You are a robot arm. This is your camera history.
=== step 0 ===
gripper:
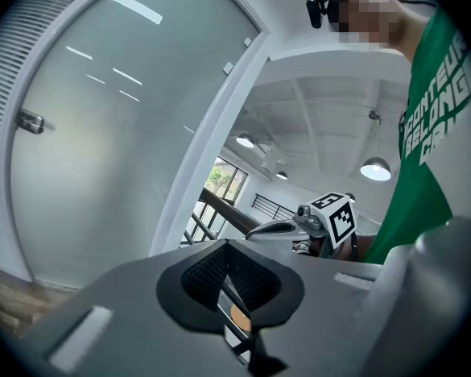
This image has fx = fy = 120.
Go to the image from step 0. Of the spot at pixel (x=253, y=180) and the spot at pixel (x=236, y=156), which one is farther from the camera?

spot at pixel (x=253, y=180)

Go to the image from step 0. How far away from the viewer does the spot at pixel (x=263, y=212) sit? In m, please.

6.28

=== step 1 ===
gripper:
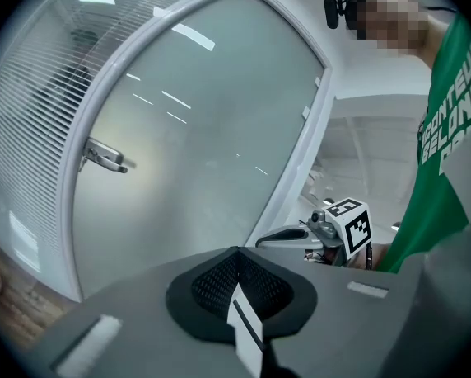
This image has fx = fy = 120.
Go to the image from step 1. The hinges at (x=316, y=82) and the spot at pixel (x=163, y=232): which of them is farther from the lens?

hinges at (x=316, y=82)

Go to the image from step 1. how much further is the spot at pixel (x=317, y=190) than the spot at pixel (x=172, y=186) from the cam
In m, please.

2.81

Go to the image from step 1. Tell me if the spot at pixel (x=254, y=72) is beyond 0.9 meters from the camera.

No

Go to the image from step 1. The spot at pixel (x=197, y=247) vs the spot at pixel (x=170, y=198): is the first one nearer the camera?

No

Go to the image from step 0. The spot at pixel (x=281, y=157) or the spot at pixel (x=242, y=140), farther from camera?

spot at pixel (x=281, y=157)

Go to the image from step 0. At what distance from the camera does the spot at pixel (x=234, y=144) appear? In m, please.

4.45

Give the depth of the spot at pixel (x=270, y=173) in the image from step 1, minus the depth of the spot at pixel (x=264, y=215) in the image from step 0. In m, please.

-5.61

